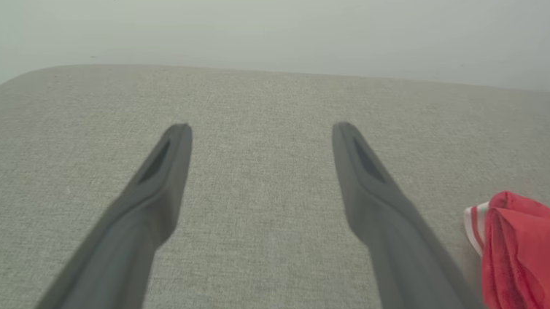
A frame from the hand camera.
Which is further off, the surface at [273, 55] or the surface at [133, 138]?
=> surface at [273, 55]
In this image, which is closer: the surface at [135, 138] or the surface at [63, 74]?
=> surface at [135, 138]
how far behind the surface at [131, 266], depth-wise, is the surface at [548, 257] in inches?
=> 5.0
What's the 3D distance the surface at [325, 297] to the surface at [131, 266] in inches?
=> 6.6
